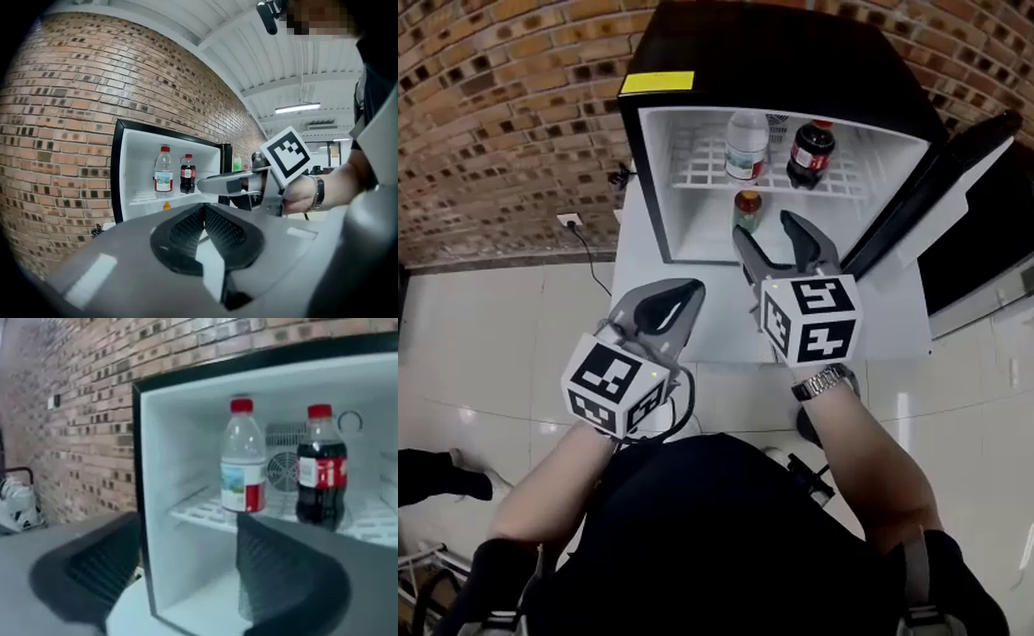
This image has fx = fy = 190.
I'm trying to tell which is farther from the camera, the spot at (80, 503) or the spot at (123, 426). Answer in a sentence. The spot at (80, 503) is farther.
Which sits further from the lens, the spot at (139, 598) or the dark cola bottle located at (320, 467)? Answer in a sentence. The farther one is the spot at (139, 598).
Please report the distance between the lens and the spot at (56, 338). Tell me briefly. Estimated at 108.2cm.
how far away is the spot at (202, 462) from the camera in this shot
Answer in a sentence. Its depth is about 41.6cm.
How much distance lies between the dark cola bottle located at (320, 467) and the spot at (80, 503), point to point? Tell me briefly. ~139.8cm
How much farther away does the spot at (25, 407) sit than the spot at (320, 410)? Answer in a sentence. That's about 147.7cm.
